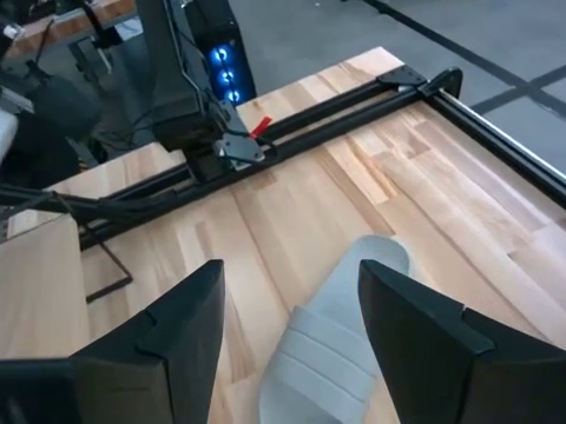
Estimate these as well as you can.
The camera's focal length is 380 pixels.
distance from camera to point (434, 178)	54 centimeters
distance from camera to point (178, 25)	48 centimeters
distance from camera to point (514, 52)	202 centimeters
